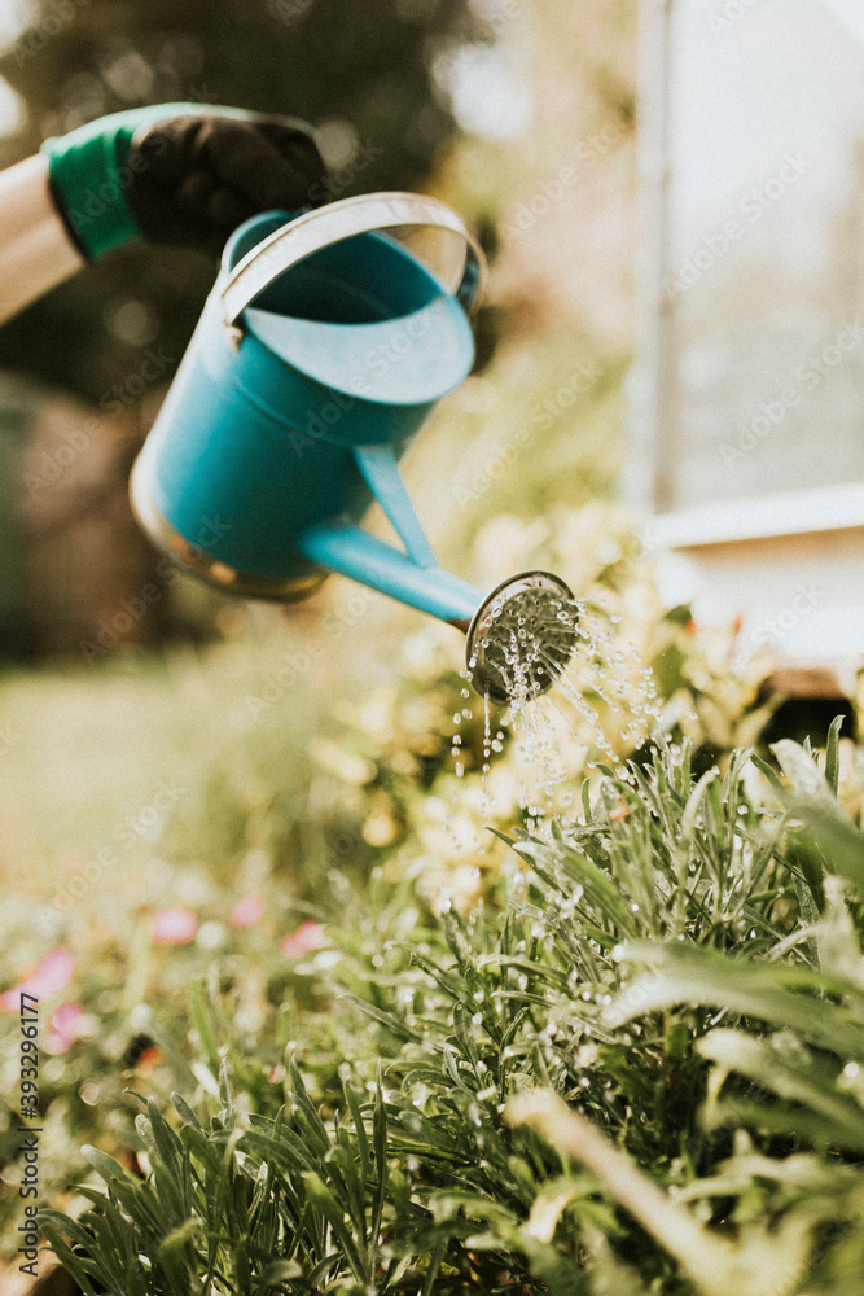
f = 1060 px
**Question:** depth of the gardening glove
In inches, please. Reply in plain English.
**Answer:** Approximately 27.4 inches.

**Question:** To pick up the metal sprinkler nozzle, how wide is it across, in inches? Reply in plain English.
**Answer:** Approximately 2.7 inches.

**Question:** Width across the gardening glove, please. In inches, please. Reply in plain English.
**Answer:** Just about 3.7 inches.

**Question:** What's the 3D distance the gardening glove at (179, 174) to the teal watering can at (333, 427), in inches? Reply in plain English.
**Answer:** ~9.8 inches

